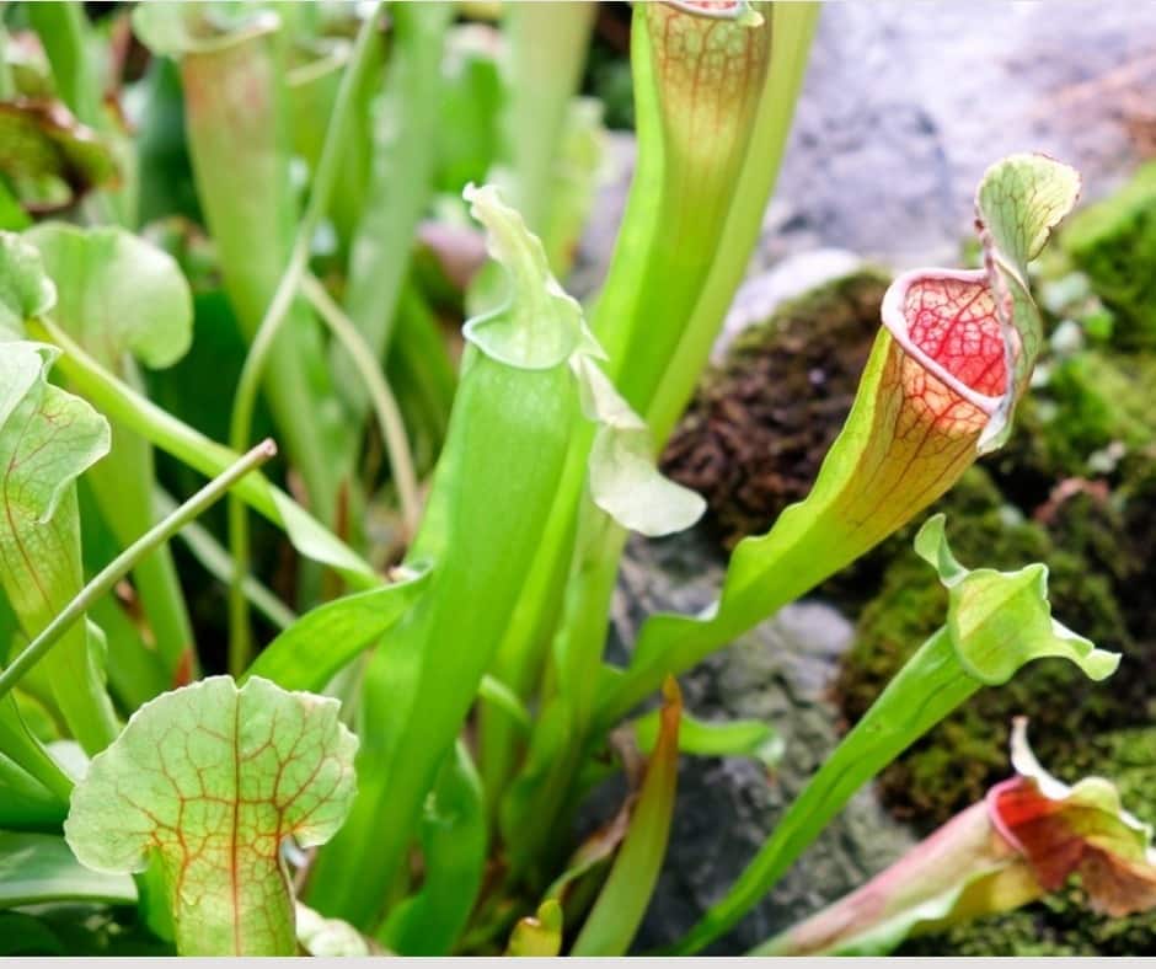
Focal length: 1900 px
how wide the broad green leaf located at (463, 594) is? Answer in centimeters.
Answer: 2.9 cm
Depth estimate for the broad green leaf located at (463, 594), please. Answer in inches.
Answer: 19.1 in
